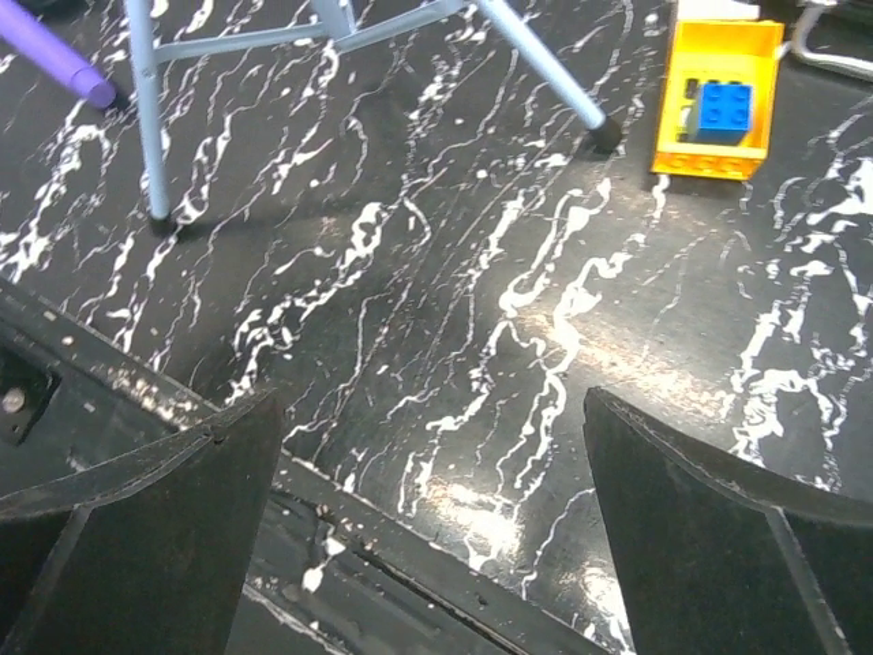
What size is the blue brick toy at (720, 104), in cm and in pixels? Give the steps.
True span ≈ 3.7 cm
Endpoints: (718, 144), (722, 83)
Apparent span = √((722 − 718)² + (144 − 83)²) = 61 px
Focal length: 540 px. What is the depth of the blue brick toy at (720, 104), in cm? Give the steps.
Depth = focal length × true span / apparent span = 540 × 3.7 / 61 = 32.8 cm
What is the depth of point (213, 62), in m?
0.473
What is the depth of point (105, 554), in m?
0.072
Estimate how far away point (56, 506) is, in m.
0.069
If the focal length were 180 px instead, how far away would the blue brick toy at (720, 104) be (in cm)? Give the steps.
Depth = focal length × true span / apparent span = 180 × 3.7 / 61 = 10.9 cm
